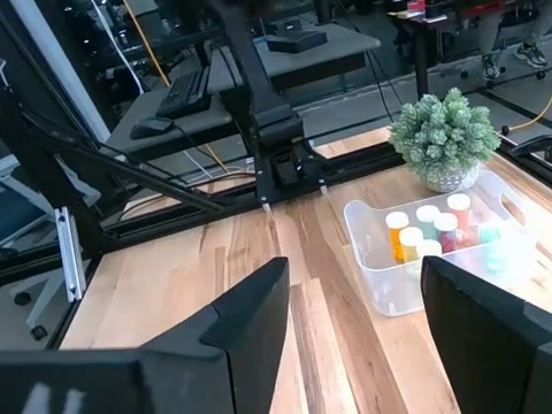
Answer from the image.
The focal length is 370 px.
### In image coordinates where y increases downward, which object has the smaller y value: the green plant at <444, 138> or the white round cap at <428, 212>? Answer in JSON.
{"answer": "the green plant"}

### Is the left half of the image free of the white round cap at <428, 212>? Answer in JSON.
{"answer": "yes"}

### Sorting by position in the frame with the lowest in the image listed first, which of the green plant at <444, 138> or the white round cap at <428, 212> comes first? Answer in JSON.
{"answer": "the white round cap"}

